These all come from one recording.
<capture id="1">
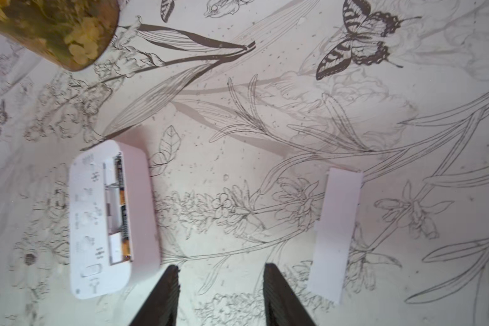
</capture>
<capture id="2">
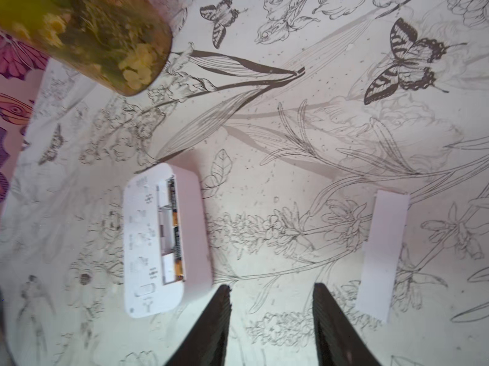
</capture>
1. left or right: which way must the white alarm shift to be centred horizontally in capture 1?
right
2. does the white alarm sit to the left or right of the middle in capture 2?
left
